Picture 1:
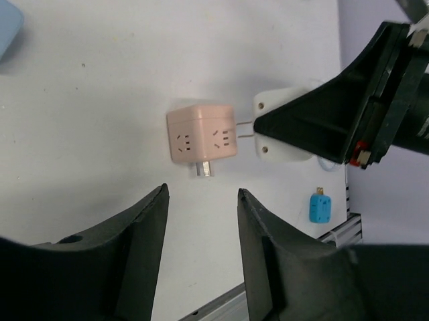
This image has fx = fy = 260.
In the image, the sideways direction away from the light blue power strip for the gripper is right.
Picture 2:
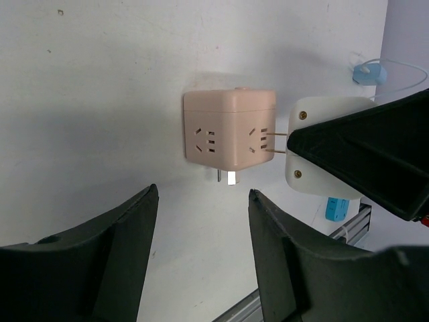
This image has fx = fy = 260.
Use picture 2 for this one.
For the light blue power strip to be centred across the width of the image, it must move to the left.
